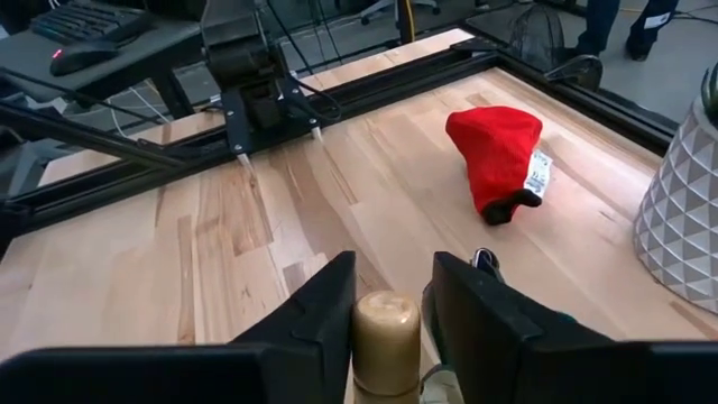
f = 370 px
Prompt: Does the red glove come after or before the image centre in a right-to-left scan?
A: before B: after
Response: A

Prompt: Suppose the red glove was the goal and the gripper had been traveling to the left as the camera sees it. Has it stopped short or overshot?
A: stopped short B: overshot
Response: B

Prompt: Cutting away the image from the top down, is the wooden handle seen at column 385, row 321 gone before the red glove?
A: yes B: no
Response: B

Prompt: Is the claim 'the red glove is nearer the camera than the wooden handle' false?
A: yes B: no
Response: A

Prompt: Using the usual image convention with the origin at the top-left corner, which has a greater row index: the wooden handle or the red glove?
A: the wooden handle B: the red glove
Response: A

